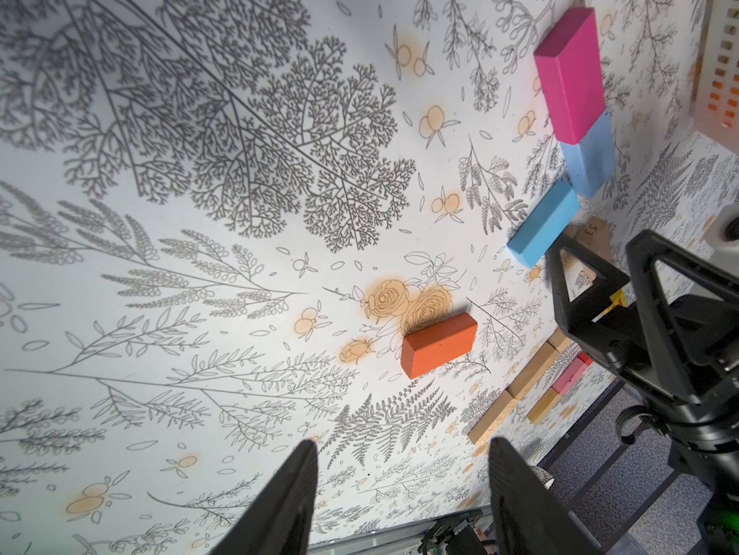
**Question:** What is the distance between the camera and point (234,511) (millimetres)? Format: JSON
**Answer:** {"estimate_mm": 231}

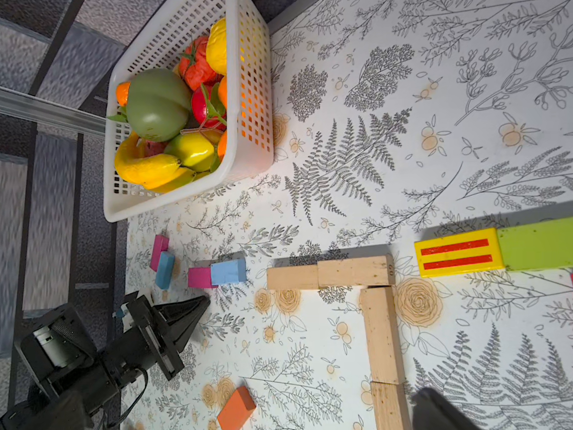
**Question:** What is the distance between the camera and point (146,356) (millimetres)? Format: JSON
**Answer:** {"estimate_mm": 418}

